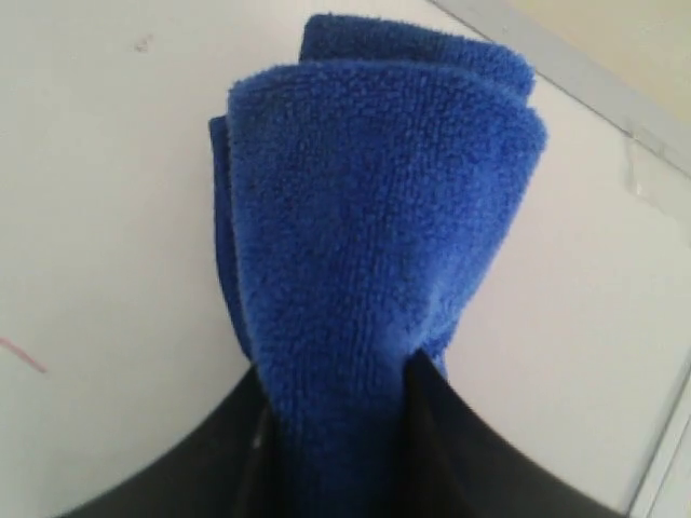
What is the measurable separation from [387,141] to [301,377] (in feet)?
0.137

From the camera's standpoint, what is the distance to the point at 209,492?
62mm

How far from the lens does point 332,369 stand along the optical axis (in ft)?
0.287

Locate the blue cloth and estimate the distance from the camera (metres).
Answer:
(367, 194), 0.089 metres

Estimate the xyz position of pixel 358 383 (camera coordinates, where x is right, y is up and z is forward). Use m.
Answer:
(0.002, -0.024, 0.088)

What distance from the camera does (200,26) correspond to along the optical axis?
0.161 meters

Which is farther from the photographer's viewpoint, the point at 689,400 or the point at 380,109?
the point at 689,400

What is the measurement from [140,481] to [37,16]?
5.62 inches

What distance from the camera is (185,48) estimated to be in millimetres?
159

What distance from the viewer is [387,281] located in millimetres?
89

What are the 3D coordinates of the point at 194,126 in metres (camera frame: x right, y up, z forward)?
(-0.044, 0.032, 0.156)

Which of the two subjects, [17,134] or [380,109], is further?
[17,134]

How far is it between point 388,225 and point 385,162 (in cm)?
1.1

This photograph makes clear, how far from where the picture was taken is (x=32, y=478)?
134 millimetres

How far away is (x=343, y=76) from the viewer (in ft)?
0.294

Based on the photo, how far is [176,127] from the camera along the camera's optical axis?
0.155 metres
